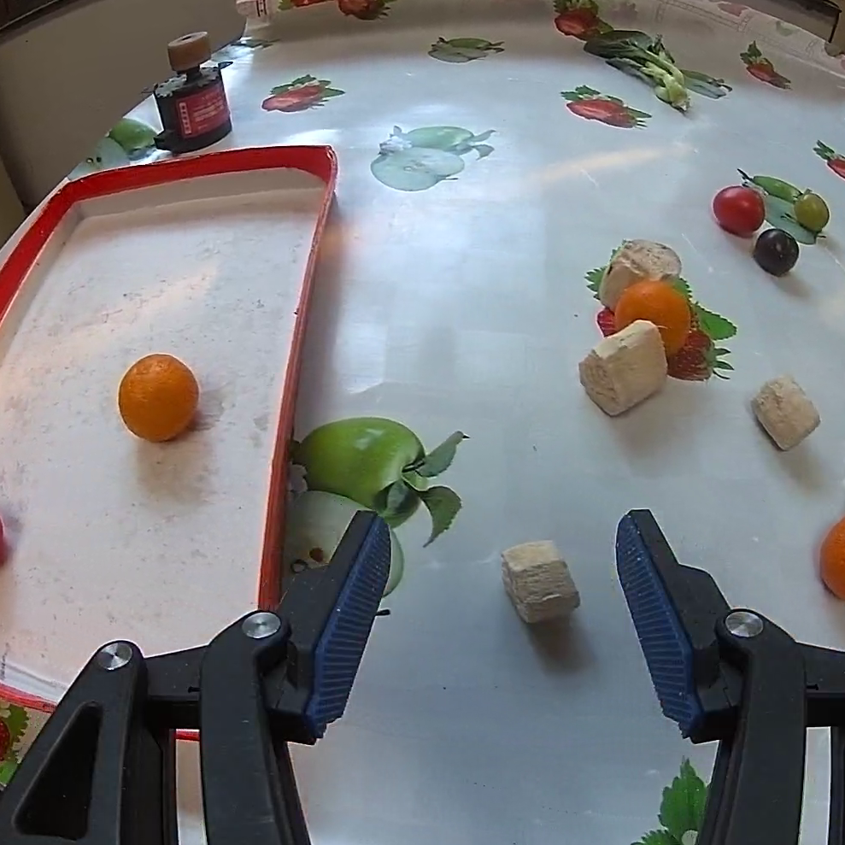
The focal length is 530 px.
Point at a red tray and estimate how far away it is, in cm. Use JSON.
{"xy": [229, 296], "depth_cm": 23.4}
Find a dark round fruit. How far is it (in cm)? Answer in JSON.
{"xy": [774, 251], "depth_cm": 27.5}
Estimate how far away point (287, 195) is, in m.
0.29
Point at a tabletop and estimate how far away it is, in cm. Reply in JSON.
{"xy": [495, 211], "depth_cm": 29.2}
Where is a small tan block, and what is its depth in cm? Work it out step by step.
Position in the image: (539, 580)
Endpoints: (507, 595), (569, 571)
Size in pixels = √((569 − 507)² + (595 − 571)²) = 66 px
Physical size ≈ 2.0 cm
Distance from the camera = focal length × physical size ÷ size in pixels = 530 × 2.0 ÷ 66 = 16.1 cm
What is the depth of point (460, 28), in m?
0.52
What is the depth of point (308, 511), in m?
0.18
